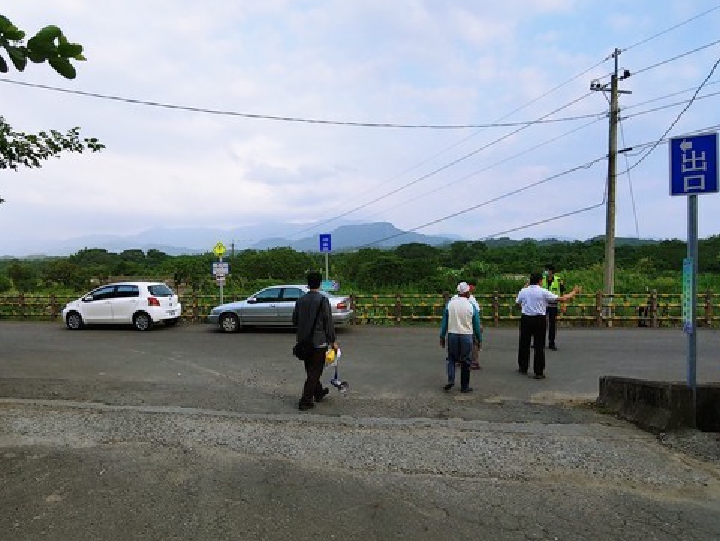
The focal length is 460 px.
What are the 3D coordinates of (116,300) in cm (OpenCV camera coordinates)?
(-787, 98, 1430)

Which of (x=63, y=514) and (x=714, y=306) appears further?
(x=714, y=306)

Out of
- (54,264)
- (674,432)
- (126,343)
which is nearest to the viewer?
(674,432)

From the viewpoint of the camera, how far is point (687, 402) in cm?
499

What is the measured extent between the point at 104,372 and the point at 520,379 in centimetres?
736

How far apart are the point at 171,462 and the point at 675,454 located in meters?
4.63

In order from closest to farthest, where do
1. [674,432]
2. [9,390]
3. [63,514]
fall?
[63,514]
[674,432]
[9,390]

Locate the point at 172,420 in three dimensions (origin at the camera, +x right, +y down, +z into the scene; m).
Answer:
(-2.18, 1.74, 5.14)

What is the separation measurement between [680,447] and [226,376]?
638cm

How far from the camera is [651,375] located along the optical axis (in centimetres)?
832

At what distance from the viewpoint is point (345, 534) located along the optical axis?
9.60 ft

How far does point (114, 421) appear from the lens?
4993 millimetres

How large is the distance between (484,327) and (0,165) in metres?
12.9

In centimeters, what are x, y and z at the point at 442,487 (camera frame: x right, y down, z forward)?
(65, 174, 366)

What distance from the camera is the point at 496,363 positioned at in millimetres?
9213

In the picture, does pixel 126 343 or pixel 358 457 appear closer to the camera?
pixel 358 457

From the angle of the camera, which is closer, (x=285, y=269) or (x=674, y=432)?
(x=674, y=432)

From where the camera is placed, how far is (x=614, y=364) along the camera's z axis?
9.13 m

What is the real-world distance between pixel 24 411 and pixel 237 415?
260 cm

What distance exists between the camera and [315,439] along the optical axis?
15.3 feet

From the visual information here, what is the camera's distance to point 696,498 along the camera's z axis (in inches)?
141

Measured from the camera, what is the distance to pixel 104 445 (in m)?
4.28

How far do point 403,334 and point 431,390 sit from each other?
6.17 metres
